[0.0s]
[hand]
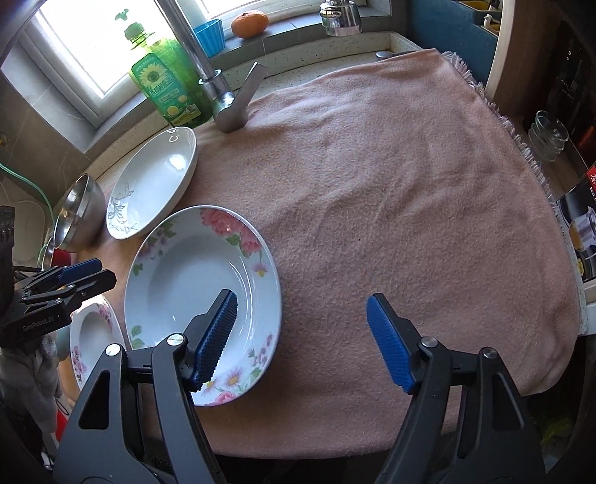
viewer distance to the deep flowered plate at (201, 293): 19.9 cm
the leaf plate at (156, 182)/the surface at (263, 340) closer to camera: the surface at (263, 340)
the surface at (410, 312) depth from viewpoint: 15.6 cm
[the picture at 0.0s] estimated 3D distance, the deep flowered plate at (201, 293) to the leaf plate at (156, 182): 19.2 cm
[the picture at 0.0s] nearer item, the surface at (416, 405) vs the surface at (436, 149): the surface at (416, 405)
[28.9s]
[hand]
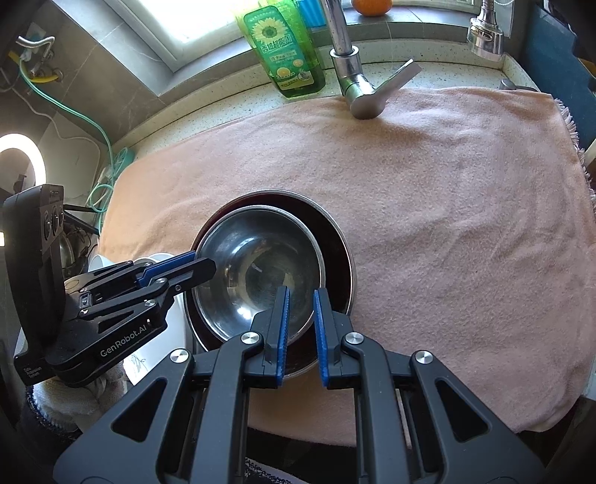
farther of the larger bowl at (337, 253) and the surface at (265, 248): the surface at (265, 248)
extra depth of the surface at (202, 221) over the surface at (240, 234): 10.1 cm
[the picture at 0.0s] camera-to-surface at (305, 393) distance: 15.3 cm
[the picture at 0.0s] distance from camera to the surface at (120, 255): 24.8 cm
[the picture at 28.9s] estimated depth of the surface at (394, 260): 19.7 cm
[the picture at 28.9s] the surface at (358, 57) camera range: 21.0 cm
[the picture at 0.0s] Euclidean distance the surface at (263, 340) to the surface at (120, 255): 24.9 cm
